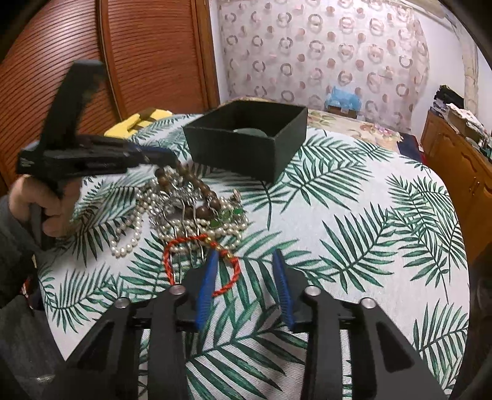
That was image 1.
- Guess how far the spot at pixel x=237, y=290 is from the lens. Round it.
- about 0.13 m
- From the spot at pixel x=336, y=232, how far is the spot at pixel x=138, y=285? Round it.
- about 0.18 m
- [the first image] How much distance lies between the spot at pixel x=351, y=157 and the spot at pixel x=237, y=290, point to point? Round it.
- about 0.23 m
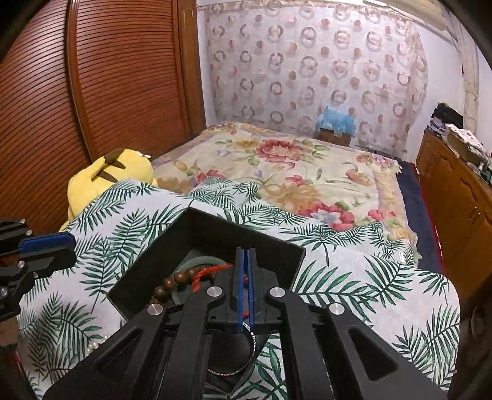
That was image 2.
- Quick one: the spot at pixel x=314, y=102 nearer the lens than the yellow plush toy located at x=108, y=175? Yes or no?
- no
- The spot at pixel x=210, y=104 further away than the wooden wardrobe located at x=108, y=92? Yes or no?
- yes
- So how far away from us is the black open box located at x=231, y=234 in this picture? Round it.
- about 0.18 m
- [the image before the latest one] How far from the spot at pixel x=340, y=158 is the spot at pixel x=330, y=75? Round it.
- about 1.93 m
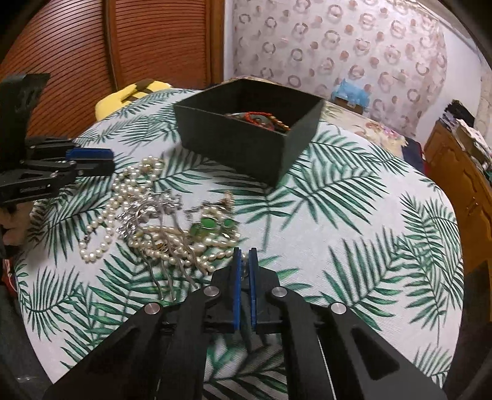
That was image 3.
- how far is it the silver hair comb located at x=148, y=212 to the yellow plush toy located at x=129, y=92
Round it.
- about 0.67 m
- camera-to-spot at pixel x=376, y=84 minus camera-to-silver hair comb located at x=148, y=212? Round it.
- about 1.07 m
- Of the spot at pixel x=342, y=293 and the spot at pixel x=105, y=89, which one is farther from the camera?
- the spot at pixel x=105, y=89
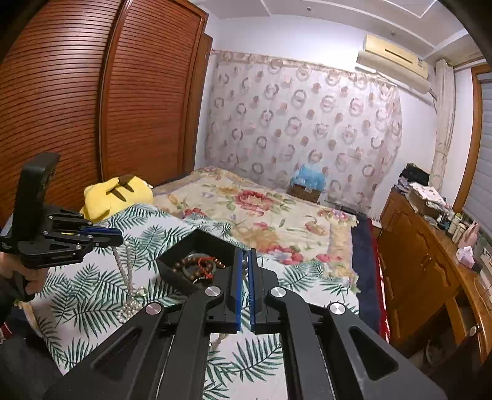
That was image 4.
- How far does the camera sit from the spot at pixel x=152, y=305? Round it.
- about 0.07 m
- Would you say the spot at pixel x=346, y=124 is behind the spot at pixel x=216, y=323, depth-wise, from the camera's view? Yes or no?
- yes
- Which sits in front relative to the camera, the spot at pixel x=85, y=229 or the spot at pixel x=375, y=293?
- the spot at pixel x=85, y=229
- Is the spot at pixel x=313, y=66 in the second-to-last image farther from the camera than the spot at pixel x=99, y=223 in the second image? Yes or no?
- yes
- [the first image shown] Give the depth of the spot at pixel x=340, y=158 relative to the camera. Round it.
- about 0.24 m
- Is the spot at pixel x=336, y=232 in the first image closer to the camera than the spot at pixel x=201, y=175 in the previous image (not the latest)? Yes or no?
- yes
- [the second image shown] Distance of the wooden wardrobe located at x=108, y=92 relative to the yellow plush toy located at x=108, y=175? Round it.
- about 0.46 m
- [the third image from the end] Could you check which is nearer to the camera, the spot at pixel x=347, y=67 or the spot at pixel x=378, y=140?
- the spot at pixel x=347, y=67
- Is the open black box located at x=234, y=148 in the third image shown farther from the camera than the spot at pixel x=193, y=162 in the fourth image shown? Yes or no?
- no
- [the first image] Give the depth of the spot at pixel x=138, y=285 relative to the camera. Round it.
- about 0.14 m
